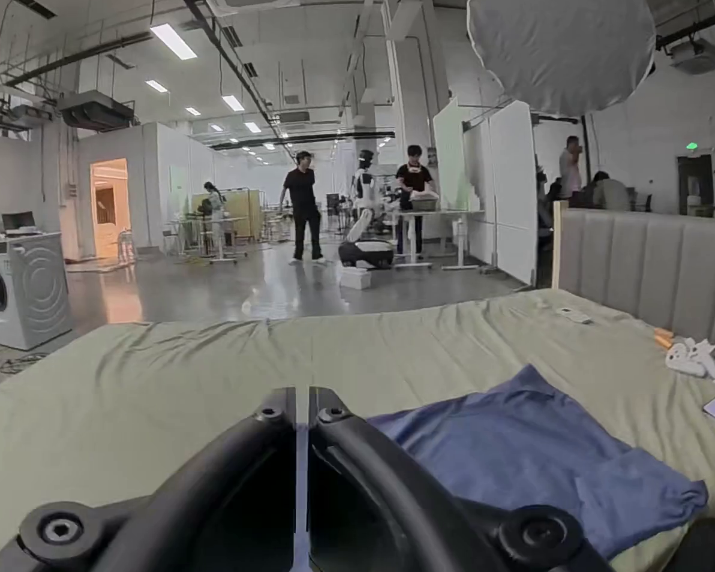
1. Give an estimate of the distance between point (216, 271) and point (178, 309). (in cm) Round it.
191 centimeters
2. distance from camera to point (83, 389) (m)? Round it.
0.65 meters
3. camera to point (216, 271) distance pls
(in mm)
4806 millimeters
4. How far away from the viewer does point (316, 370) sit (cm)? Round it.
86 centimeters
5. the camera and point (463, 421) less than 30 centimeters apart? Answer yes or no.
no
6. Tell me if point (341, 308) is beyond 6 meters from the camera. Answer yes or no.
no
